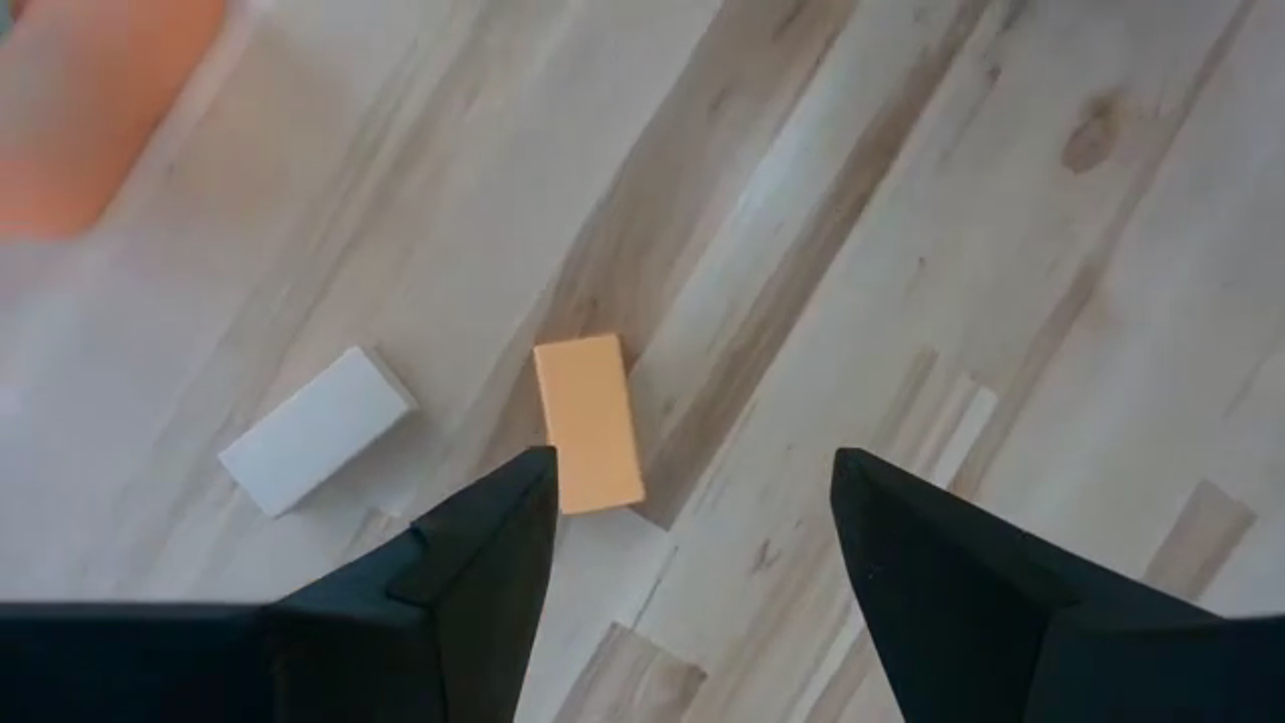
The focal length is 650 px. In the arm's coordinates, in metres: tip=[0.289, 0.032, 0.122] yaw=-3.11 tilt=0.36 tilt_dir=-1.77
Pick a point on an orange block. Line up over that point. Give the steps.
Orange block: pixel (587, 424)
Spot straight below the gripper: (645, 419)
Error right in the image ≈ -0.021 m
Error up in the image ≈ -0.001 m
Image right, in the arm's axes = (cos(yaw), sin(yaw)) = (cos(-3.11), sin(-3.11)) = (-1.000, -0.032)
Image up, in the arm's axes = (-sin(yaw), cos(yaw)) = (0.032, -1.000)
Move = error right × image right + error up × image up = -0.021 × (-1.000, -0.032) + (-0.001) × (0.032, -1.000) = (0.021, 0.002) m
Target = tip + move = (0.289, 0.032) + (0.021, 0.002) = (0.310, 0.034) m
Distance to move = √(0.021² + 0.002²) = 0.021 m
Lined up before the move (within 0.02 m)? 0.021 ≥ 0.02, so no
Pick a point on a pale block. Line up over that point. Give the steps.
Pale block: pixel (314, 426)
Spot straight below the gripper: (645, 419)
Error right in the image ≈ -0.115 m
Error up in the image ≈ -0.001 m
Image right, in the arm's axes = (cos(yaw), sin(yaw)) = (cos(-3.11), sin(-3.11)) = (-1.000, -0.032)
Image up, in the arm's axes = (-sin(yaw), cos(yaw)) = (0.032, -1.000)
Move = error right × image right + error up × image up = -0.115 × (-1.000, -0.032) + (-0.001) × (0.032, -1.000) = (0.115, 0.005) m
Target = tip + move = (0.289, 0.032) + (0.115, 0.005) = (0.404, 0.037) m
Distance to move = √(0.115² + 0.005²) = 0.115 m
Lined up before the move (within 0.02 m)? 0.115 ≥ 0.02, so no
